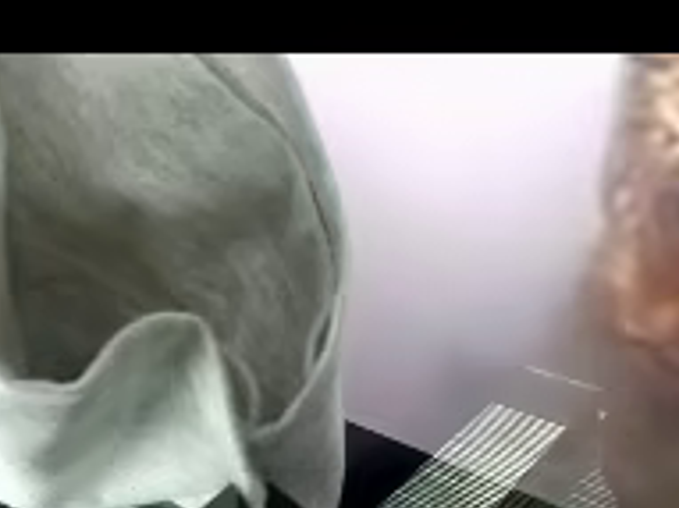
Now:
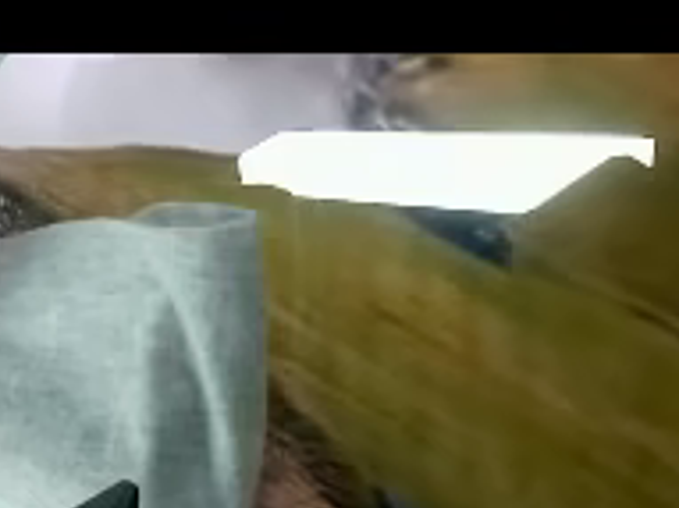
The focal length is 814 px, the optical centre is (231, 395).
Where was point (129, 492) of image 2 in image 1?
on the gripper
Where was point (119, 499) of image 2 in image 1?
on the gripper
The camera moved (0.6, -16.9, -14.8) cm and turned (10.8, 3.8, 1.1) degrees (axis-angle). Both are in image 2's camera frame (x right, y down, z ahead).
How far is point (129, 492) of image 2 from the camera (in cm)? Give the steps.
In image 1: it moves with the camera, so can't triangulate
Depth by eye ≈ 18.8 cm
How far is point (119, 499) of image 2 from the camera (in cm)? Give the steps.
In image 1: it moves with the camera, so can't triangulate
Depth by eye ≈ 18.1 cm
